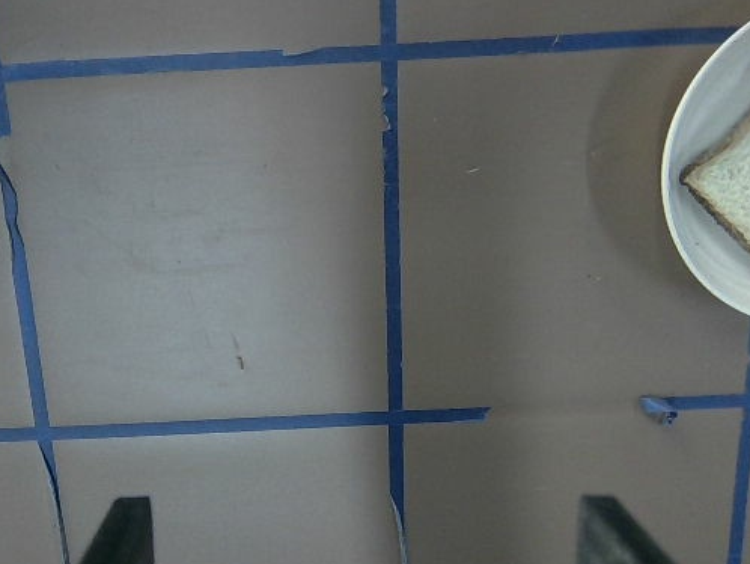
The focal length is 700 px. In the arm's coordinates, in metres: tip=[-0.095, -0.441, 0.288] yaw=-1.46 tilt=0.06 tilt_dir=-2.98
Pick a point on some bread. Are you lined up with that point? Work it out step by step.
Bread: pixel (734, 178)
Where the gripper would land: (325, 272)
Offset right in the picture ≈ 0.246 m
Offset up in the picture ≈ 0.056 m
Picture right, in the arm's axes = (cos(yaw), sin(yaw)) = (cos(-1.46), sin(-1.46)) = (0.111, -0.994)
Picture up, in the arm's axes = (-sin(yaw), cos(yaw)) = (0.994, 0.111)
Move = offset right · picture right + offset up · picture up = 0.246 · (0.111, -0.994) + 0.056 · (0.994, 0.111) = (0.083, -0.238) m
Target = tip + move = (-0.095, -0.441) + (0.083, -0.238) = (-0.012, -0.679) m
Distance to move = √(0.083² + (-0.238)²) = 0.252 m
Lined up (within 0.02 m)? 0.252 ≥ 0.02, so no
